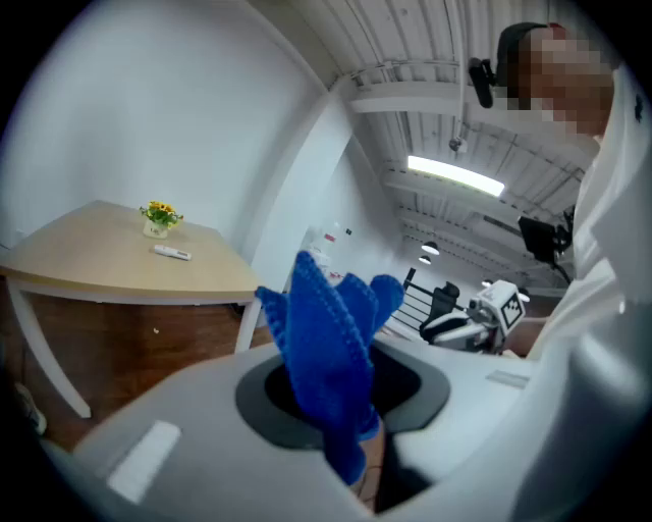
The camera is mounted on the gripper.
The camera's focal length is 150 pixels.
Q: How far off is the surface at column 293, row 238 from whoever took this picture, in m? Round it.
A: about 1.55 meters
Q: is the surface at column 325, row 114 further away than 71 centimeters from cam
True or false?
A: true
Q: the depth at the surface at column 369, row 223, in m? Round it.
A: about 3.10 meters
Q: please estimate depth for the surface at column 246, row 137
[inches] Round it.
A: about 39 inches
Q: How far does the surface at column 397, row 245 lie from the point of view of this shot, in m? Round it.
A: about 4.32 meters
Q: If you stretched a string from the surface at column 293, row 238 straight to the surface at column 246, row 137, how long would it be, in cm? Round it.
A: about 103 centimeters
